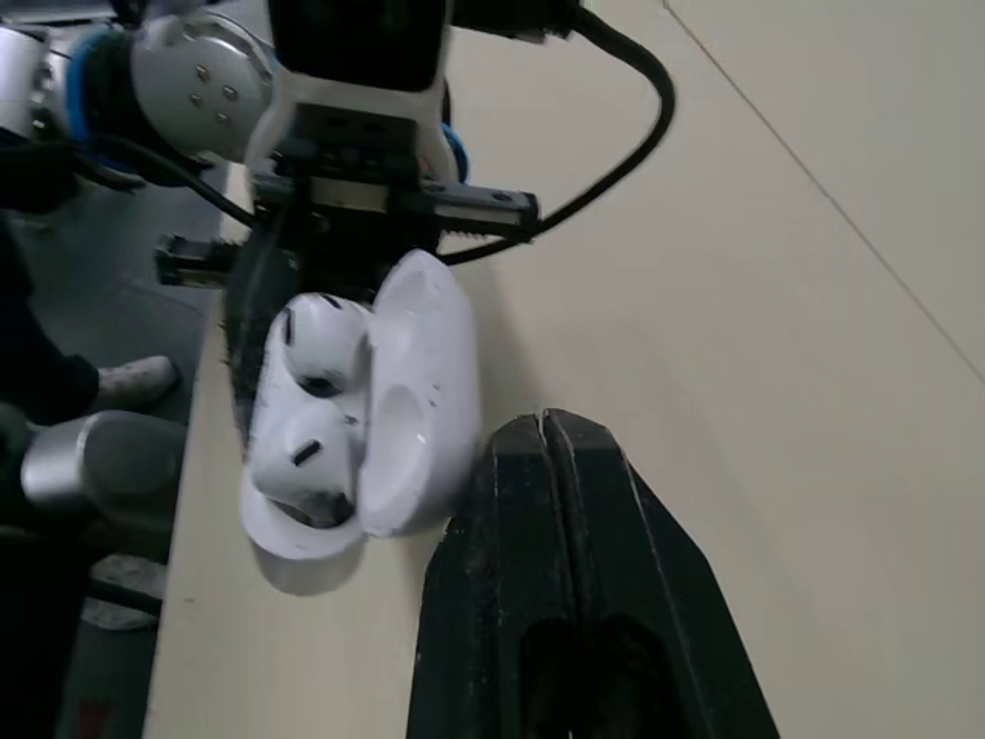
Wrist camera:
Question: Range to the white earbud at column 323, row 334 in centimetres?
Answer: about 9.2 centimetres

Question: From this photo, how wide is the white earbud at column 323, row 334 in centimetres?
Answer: about 1.3 centimetres

